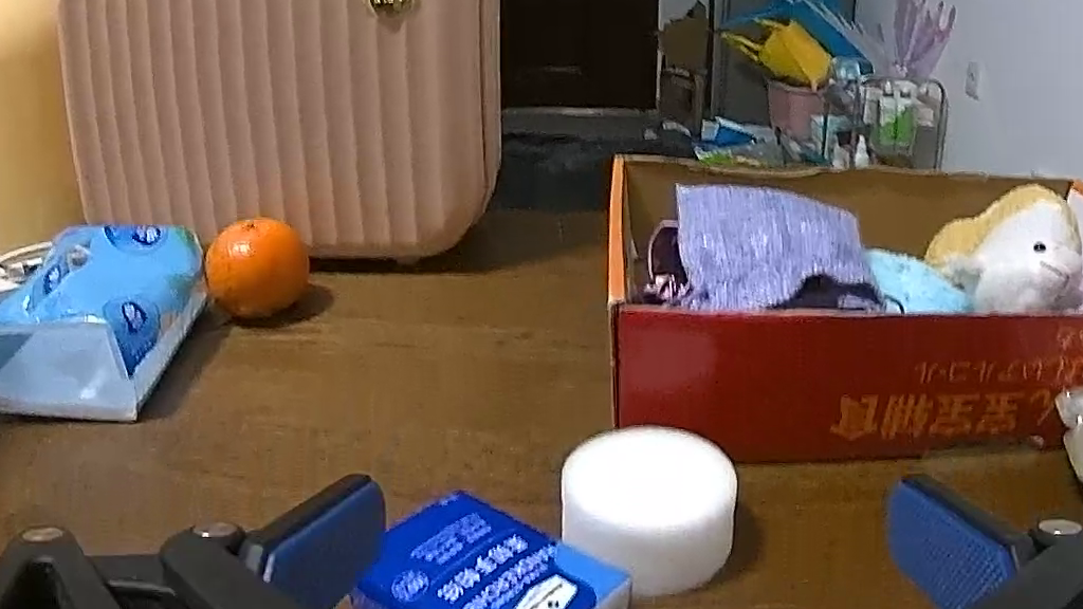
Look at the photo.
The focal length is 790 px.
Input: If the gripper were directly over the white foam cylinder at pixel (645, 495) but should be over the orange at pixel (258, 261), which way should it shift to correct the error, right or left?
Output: Left.
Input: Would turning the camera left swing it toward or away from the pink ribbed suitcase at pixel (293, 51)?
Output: Toward.
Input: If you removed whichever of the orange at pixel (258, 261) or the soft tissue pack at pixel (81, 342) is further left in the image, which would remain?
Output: The orange.
